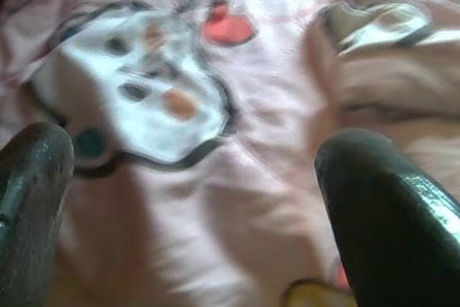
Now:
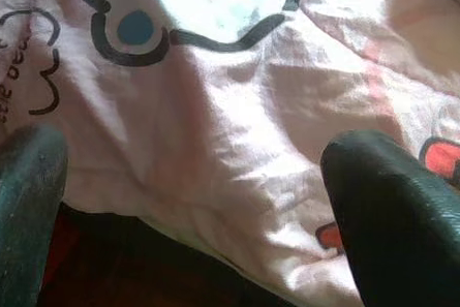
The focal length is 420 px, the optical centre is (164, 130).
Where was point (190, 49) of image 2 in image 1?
[136, 167]
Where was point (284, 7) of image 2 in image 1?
[220, 133]
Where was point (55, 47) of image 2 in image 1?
hidden
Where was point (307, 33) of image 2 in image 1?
[239, 157]
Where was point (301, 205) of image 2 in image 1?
out of view
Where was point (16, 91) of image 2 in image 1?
out of view
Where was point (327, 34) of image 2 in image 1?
[256, 159]
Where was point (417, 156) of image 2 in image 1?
[330, 272]
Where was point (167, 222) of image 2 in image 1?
out of view
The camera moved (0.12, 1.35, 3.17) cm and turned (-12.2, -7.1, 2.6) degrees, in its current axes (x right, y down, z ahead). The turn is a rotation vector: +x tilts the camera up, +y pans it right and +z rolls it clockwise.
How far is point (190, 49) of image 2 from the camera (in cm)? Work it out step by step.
In image 1: (136, 167)
Lens distortion: small
With the camera's turn undone = (136, 167) rotated by (12.2, 7.1, -2.6) degrees = (188, 77)
Shift in y = 77 - 49 = 28 px
Pixels from centre = 77 - 130 = -53 px
Depth = (focal length * move down - pixels from centre * move ahead) / shift = (420 * 1.35 - (-53) * 3.17) / 28 = (567 - (-168.01)) / 28 = 735.01 / 28 = 26.3 cm
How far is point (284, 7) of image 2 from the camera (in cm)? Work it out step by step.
In image 1: (220, 133)
Lens distortion: small
With the camera's turn undone = (220, 133) rotated by (12.2, 7.1, -2.6) degrees = (274, 37)
Shift in y = 37 - 7 = 30 px
Pixels from centre = 37 - 130 = -93 px
Depth = (focal length * move down - pixels from centre * move ahead) / shift = (420 * 1.35 - (-93) * 3.17) / 30 = (567 - (-294.81)) / 30 = 861.81 / 30 = 28.7 cm
